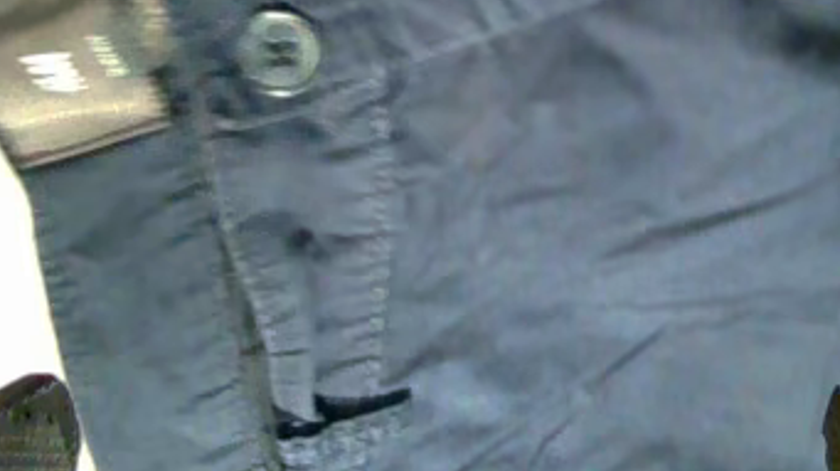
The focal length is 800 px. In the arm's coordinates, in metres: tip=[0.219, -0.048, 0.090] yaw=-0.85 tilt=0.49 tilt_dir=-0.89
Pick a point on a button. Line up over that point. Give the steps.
Button: pixel (282, 50)
Spot straight below the gripper: (229, 88)
Offset right in the image ≈ 0.012 m
Offset up in the image ≈ 0.006 m
Image right, in the arm's axes = (cos(yaw), sin(yaw)) = (cos(-0.85), sin(-0.85)) = (0.660, -0.751)
Image up, in the arm's axes = (-sin(yaw), cos(yaw)) = (0.751, 0.660)
Move = offset right * image right + offset up * image up = 0.012 * (0.660, -0.751) + 0.006 * (0.751, 0.660) = (0.012, -0.005) m
Goal = tip + move = (0.219, -0.048) + (0.012, -0.005) = (0.231, -0.053) m
Length of the move = sqrt(0.012^2 + (-0.005)^2) = 0.013 m
Already lined up (within 0.02 m)? 0.013 < 0.02, so yes
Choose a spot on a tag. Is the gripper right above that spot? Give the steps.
Tag: pixel (57, 53)
Spot straight below the gripper: (229, 88)
Offset right in the image ≈ -0.032 m
Offset up in the image ≈ 0.014 m
Image right, in the arm's axes = (cos(yaw), sin(yaw)) = (cos(-0.85), sin(-0.85)) = (0.660, -0.751)
Image up, in the arm's axes = (-sin(yaw), cos(yaw)) = (0.751, 0.660)
Move = offset right * image right + offset up * image up = -0.032 * (0.660, -0.751) + 0.014 * (0.751, 0.660) = (-0.011, 0.033) m
Goal = tip + move = (0.219, -0.048) + (-0.011, 0.033) = (0.208, -0.015) m
Length of the move = sqrt((-0.011)^2 + 0.033^2) = 0.035 m
Lined up (within 0.02 m)? 0.035 >= 0.02, so no
